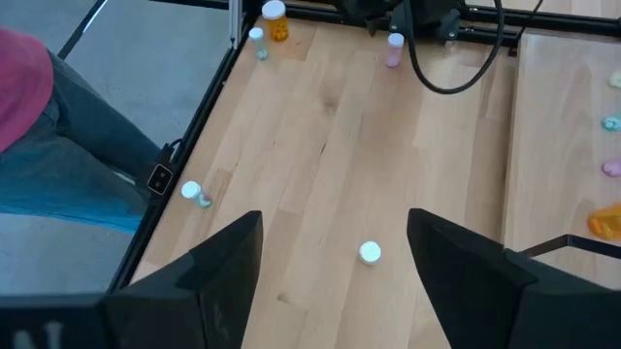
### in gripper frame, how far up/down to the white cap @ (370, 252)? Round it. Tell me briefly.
Shift 19cm down.

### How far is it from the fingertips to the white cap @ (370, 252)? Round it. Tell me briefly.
32cm in a straight line.

